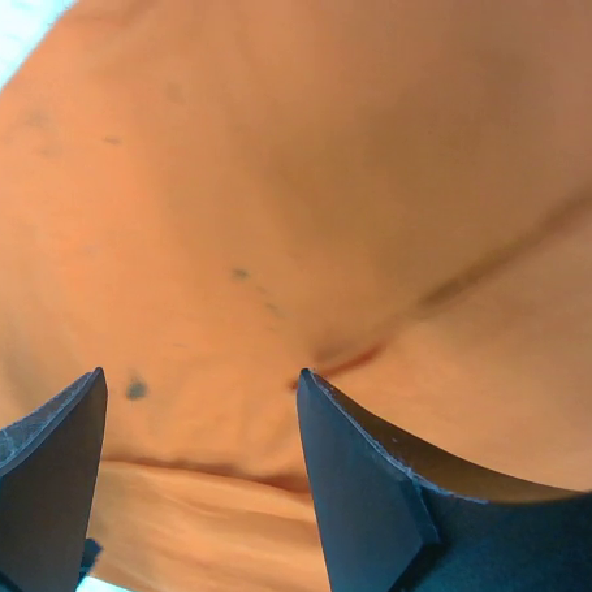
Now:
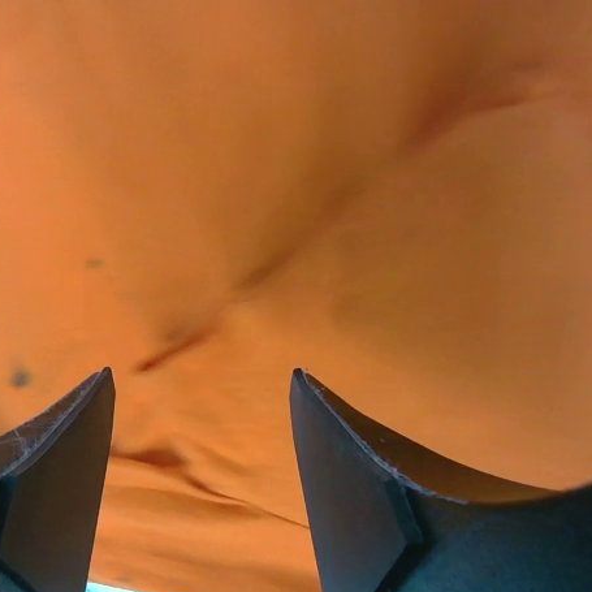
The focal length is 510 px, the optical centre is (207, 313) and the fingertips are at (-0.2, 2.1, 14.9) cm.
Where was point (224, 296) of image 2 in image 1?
[401, 313]
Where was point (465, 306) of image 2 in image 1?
out of view
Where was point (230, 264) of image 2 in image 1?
[410, 279]
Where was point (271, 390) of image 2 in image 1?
[441, 417]
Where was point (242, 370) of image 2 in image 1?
[409, 393]
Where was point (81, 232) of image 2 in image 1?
[229, 241]
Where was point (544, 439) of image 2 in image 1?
out of view
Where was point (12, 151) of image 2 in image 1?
[158, 157]
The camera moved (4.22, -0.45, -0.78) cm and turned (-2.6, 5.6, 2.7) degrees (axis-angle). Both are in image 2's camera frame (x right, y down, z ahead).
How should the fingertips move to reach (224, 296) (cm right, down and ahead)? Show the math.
Match in image 1: (401, 313)
Lens distortion: small
With the camera's turn undone = (401, 313) rotated by (2.6, -5.6, -2.7) degrees = (345, 282)
Parallax in x = 345 - 224 = 121 px
Pixels from centre = 345 - 207 = 138 px
Depth = (focal length * move right - pixels from centre * move ahead) / parallax = (510 * 4.22 - 138 * (-0.78)) / 121 = (2152.2 - (-107.64)) / 121 = 2259.84 / 121 = 18.7 cm
Right of the camera = (x - centre x) * depth / focal length = (224 - 207) * 18.7 / 510 = 0.6 cm
Down from the camera = (y - centre y) * depth / focal length = (296 - 313) * 18.7 / 510 = -0.6 cm
From the fingertips = (right, down, depth) - fingertips = (0.6, -0.6, 18.7) - (-0.2, 2.1, 14.9) = (0.8, -2.7, 3.8) cm
Is that point where the fingertips would close? no
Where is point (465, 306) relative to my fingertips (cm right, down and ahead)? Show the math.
Match in image 1: out of view, so can't triangulate
Depth by eye ~ 14.6 cm
Right of the camera = (x - centre x) * depth / focal length = (465 - 207) * 14.6 / 510 = 7.4 cm
Down from the camera = (y - centre y) * depth / focal length = (306 - 313) * 14.6 / 510 = -0.2 cm
From the fingertips = (right, down, depth) - fingertips = (7.4, -0.2, 14.6) - (-0.2, 2.1, 14.9) = (7.6, -2.3, -0.3) cm
Is that point where the fingertips would close? no
